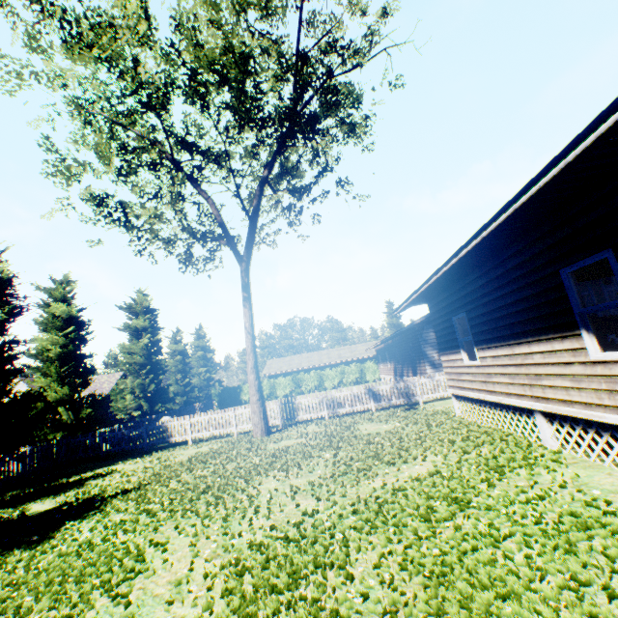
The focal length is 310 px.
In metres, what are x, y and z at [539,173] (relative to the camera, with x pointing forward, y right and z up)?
(3.86, 2.87, 1.69)

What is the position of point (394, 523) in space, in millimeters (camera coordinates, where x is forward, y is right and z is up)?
(4629, 1280, -3219)

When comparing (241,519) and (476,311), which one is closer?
(241,519)

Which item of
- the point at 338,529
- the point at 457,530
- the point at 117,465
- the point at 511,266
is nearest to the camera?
the point at 457,530

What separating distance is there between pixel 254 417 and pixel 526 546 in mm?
12402

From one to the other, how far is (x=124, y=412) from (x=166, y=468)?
21.8 metres

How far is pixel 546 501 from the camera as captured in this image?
181 inches

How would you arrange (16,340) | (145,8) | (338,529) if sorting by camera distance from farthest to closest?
(16,340) > (145,8) > (338,529)

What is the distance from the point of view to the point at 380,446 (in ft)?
29.9

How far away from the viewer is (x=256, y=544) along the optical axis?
15.7ft

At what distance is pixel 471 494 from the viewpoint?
5.25 m

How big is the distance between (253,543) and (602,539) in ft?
14.9

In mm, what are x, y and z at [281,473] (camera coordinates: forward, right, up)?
(8094, -721, -4312)

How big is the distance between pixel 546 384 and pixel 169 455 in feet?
48.7

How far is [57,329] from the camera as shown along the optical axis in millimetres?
21531

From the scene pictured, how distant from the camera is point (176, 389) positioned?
3609 cm

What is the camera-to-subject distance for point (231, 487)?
7.71 metres

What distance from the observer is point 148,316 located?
31.2 m

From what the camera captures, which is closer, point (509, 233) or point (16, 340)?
point (509, 233)

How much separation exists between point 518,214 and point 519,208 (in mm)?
265

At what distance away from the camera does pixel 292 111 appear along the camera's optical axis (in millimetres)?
15438

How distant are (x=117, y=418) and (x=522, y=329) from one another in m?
53.9
